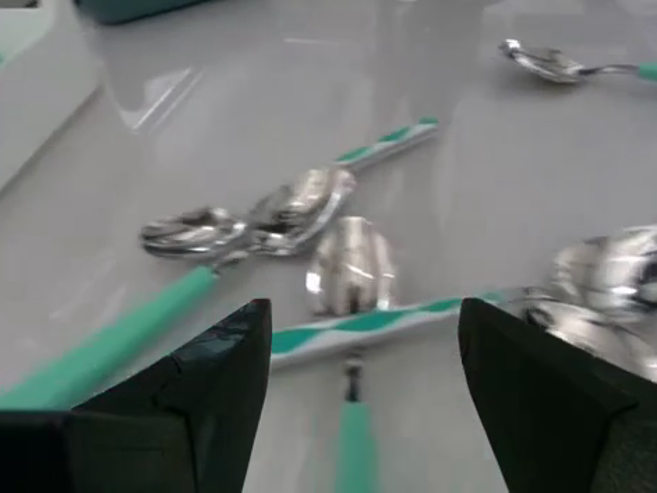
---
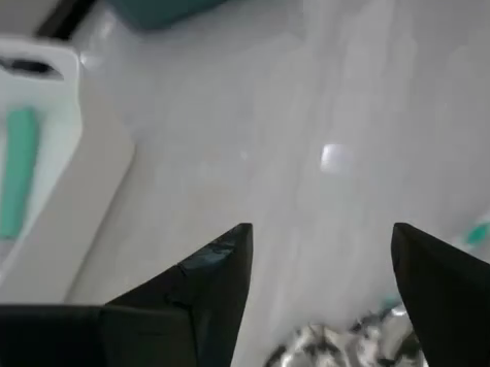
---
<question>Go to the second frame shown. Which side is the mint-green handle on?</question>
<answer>left</answer>
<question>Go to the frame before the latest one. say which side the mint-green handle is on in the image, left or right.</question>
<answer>left</answer>
